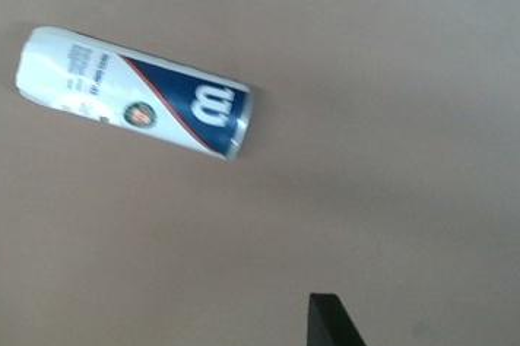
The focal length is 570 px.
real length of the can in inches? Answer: About 8.4in
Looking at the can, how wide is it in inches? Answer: About 2.8in
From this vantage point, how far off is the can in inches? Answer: About 19.9in
